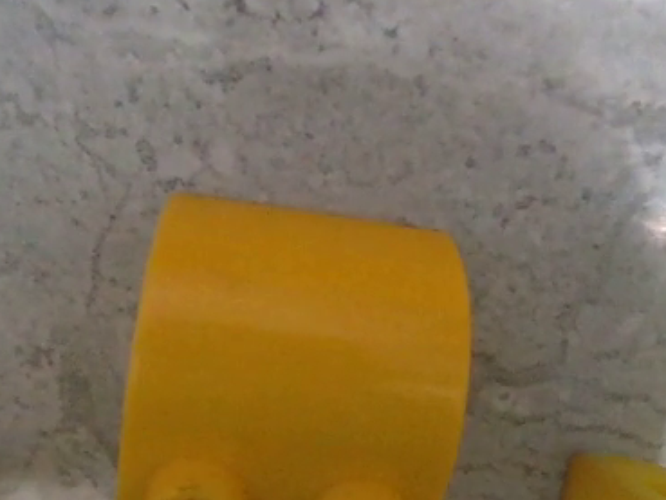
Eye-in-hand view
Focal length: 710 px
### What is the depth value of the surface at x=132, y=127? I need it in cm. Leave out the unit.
7.2

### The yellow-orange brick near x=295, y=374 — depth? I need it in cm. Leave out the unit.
6.6

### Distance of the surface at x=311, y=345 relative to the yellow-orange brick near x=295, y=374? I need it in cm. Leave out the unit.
0.3

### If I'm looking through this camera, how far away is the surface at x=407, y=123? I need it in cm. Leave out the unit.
7.4

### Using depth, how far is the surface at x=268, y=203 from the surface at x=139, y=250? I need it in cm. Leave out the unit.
1.5

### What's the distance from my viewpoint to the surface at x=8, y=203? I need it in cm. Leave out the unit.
7.4

